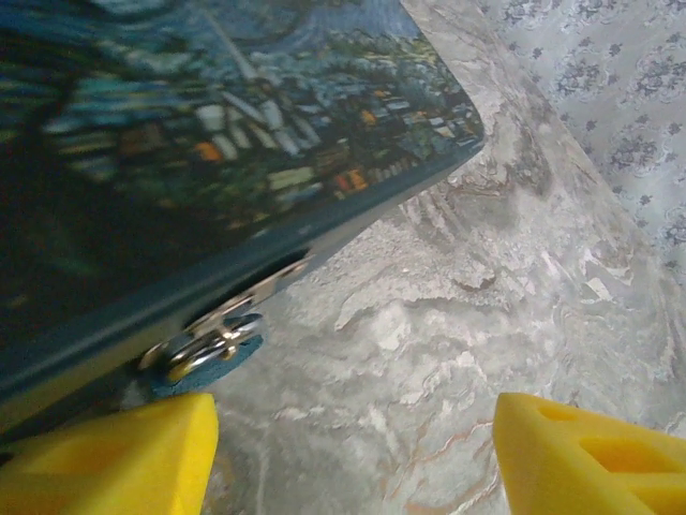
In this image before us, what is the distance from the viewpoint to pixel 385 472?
0.133m

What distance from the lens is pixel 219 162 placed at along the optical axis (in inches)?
2.19

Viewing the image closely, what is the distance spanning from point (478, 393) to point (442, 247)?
7.2cm

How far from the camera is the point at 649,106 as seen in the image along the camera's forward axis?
0.494 metres

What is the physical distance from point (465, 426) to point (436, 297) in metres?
0.055

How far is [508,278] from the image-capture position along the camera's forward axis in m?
0.239

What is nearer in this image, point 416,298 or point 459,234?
point 416,298

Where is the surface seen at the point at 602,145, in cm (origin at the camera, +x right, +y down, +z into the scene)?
(32.7, -14.5, 53.4)

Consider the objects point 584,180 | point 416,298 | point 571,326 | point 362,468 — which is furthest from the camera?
point 584,180

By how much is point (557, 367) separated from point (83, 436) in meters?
0.227

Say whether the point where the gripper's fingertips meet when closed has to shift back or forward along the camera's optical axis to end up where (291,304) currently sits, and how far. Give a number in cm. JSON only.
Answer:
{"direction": "forward", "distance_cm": 4.8}

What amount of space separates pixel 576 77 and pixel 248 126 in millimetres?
594

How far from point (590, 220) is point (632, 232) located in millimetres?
119

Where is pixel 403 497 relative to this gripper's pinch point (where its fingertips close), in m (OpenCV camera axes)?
(0.016, 0.041, 0.040)

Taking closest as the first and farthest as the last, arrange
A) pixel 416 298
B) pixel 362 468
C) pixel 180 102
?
pixel 180 102, pixel 362 468, pixel 416 298

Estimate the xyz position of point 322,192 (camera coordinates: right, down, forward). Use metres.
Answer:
(-0.004, -0.010, 0.064)

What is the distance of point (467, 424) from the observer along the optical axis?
6.51 inches

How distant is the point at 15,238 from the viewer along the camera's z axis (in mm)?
38

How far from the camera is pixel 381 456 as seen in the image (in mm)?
135

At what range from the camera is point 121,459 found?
2.47 inches

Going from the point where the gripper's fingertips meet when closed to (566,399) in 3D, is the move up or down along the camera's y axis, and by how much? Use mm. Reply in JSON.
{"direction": "down", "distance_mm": 39}

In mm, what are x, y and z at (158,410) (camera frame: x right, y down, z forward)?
(-37, 29, 80)

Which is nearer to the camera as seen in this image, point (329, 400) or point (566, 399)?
point (329, 400)

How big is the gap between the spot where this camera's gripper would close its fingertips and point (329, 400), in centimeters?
4.2

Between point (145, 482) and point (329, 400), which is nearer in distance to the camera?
point (145, 482)

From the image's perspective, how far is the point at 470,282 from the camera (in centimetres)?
21.3

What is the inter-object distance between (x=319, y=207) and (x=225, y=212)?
0.049 ft
